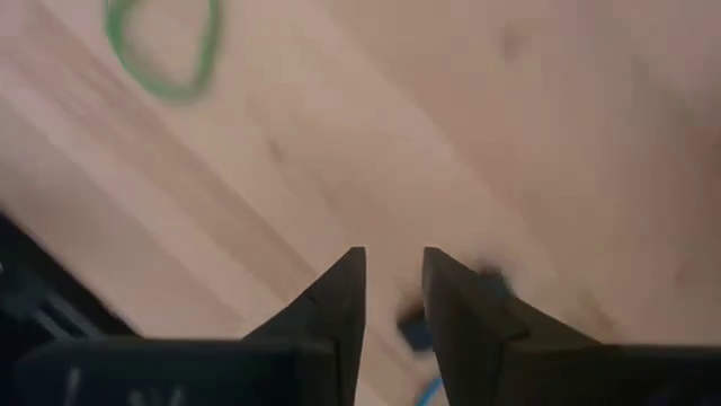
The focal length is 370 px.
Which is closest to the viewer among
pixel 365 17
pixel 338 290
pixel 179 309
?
pixel 338 290

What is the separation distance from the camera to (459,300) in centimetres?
7.6

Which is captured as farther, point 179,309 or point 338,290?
point 179,309

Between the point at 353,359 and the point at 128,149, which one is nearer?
the point at 353,359

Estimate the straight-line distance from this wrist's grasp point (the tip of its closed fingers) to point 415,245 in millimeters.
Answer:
79

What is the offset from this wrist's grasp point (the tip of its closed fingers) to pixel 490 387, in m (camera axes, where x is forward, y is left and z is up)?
(-0.045, -0.012, -0.014)

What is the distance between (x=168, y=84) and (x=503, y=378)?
0.18m

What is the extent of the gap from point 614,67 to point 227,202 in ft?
0.65

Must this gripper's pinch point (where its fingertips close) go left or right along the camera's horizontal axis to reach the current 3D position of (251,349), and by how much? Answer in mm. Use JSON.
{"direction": "left", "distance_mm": 21}

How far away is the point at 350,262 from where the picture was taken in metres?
0.09

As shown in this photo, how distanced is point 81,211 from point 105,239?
0.02m

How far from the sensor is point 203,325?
19.2cm

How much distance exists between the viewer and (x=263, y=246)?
0.19 m

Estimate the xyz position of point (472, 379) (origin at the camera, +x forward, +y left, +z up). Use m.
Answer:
(0.071, -0.022, -0.034)

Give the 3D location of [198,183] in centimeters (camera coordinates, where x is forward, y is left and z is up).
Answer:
(18.1, 8.0, 1.0)

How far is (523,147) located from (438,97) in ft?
0.16

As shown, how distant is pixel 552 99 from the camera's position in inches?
6.92

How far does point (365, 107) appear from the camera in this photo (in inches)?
6.93

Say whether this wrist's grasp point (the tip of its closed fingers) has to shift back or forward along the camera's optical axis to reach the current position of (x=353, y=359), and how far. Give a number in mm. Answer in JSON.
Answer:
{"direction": "back", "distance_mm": 35}

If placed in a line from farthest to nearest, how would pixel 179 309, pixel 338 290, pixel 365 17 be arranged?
pixel 179 309
pixel 365 17
pixel 338 290

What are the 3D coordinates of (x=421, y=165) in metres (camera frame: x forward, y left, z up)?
(0.180, -0.031, 0.019)

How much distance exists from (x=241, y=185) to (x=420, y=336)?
0.12 m

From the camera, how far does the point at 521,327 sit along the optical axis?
0.06 metres

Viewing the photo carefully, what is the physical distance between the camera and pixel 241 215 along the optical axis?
183 millimetres

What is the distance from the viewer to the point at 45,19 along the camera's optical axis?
16.9 cm

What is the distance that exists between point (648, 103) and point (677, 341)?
128 mm

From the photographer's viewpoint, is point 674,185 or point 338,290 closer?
point 338,290
